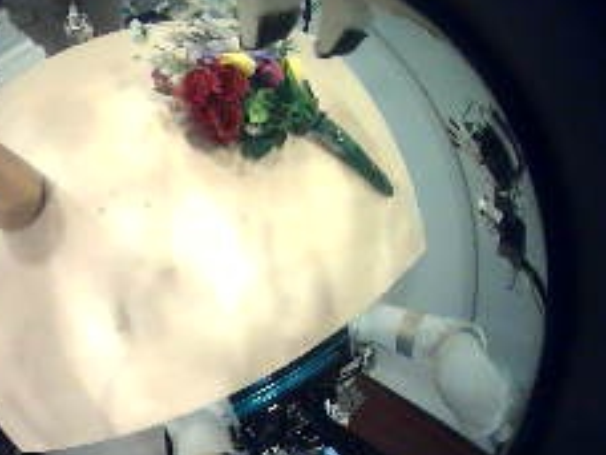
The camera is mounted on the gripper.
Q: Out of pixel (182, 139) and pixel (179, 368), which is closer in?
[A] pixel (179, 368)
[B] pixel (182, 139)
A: [A]
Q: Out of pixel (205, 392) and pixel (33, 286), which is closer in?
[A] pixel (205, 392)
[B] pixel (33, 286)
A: [B]
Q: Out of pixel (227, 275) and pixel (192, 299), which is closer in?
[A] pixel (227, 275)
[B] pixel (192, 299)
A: [B]
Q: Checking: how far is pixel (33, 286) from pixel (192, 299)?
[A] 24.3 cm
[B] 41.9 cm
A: [A]
